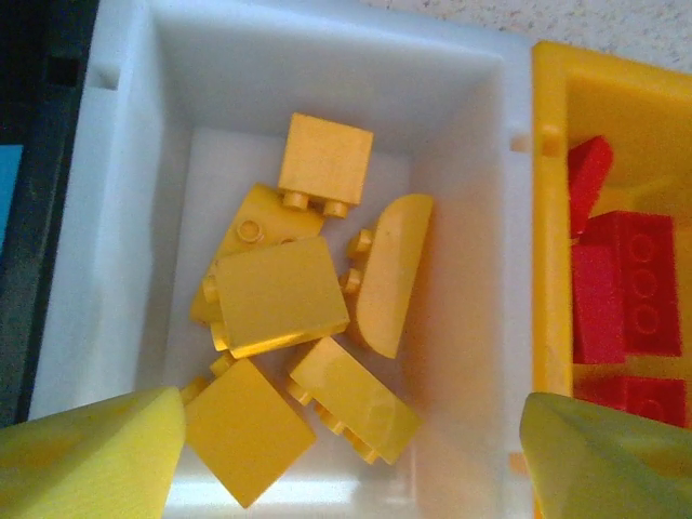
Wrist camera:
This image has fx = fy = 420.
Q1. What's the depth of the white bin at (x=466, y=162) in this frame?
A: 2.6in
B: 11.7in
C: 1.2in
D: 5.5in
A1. D

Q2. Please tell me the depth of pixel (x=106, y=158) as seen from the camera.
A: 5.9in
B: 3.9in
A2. B

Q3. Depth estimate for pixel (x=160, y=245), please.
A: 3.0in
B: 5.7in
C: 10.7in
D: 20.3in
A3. B

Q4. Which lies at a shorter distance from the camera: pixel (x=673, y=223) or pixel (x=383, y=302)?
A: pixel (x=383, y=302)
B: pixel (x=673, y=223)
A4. A

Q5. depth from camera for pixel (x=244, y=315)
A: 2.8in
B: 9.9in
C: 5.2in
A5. C

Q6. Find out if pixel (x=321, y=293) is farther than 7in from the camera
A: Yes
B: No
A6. B

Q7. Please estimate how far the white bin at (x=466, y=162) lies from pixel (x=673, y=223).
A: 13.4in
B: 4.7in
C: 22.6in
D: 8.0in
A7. B

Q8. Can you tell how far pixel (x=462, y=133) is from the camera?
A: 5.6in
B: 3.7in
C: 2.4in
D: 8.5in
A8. A

